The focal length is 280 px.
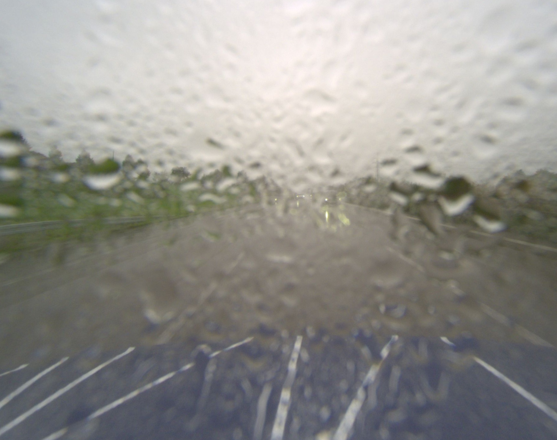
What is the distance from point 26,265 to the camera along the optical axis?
7.89 m

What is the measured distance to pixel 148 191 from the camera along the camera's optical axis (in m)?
58.1

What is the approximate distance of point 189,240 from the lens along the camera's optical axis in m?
10.6

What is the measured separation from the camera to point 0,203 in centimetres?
2503

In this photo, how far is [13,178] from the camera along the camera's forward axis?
35.0 meters

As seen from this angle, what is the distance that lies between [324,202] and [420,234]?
76.8 feet

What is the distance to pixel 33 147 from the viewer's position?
39073 millimetres

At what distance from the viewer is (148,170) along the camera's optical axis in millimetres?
62402

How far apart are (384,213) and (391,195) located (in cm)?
719

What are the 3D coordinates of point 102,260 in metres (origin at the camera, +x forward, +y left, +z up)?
(8.02, 4.62, -1.03)

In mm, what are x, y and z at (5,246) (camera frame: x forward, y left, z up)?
(11491, 10077, -911)

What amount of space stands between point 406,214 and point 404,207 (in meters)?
0.87

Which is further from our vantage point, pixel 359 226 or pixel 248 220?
pixel 248 220

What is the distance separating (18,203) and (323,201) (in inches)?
1149

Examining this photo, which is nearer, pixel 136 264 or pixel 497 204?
pixel 136 264

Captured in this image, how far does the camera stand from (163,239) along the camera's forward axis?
11.2 metres

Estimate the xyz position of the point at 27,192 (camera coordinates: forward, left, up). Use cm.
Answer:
(3333, 2748, 324)

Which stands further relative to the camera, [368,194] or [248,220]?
[368,194]

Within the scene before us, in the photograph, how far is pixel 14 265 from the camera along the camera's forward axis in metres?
7.96

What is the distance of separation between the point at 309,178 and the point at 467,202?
12201 mm

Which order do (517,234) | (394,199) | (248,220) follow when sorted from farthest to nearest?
(394,199), (248,220), (517,234)

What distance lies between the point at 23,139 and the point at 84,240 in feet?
125

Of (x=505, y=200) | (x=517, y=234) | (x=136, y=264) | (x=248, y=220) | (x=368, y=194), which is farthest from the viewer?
(x=368, y=194)
